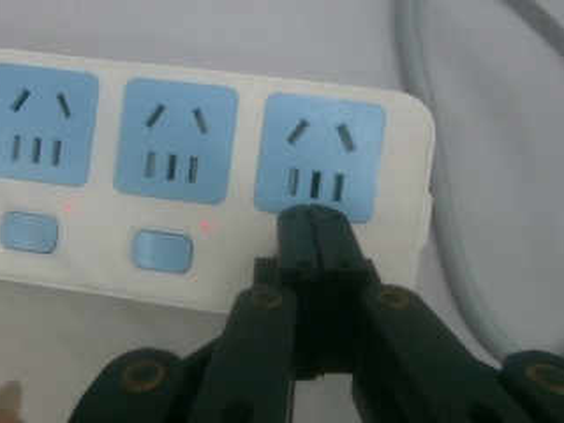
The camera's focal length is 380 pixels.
At what distance from the camera does the spot at [522, 256] appear in inches?
about 5.4 in
Distance of the strip located at [393, 256] from the lens in inches?
about 4.3 in
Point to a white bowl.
I can't find the white bowl in this picture.
